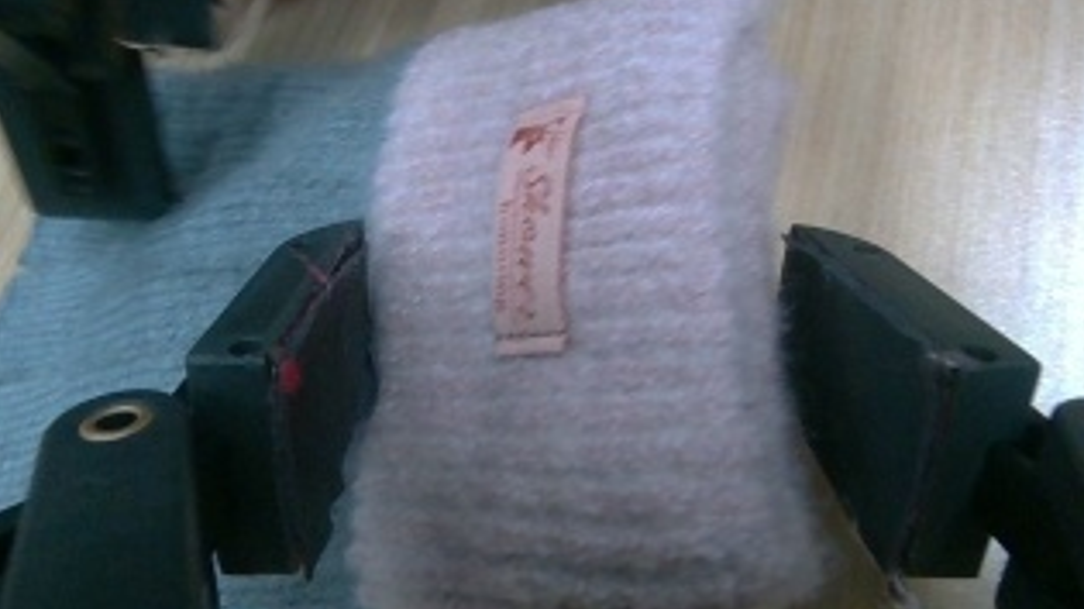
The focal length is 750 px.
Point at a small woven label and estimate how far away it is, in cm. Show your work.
Pixel: (528, 297)
Edges: (525, 354), (544, 103)
Span in pixels = sqrt((544 - 525)**2 + (354 - 103)**2) = 252 px
Real span ~ 3.1 cm
Distance from the camera = focal length * real span / span in pixels = 750 * 3.1 / 252 = 9.2 cm
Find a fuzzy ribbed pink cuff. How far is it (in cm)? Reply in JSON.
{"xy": [583, 500], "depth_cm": 7.7}
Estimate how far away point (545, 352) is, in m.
0.081
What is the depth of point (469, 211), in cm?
9.0
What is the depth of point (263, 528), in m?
0.071
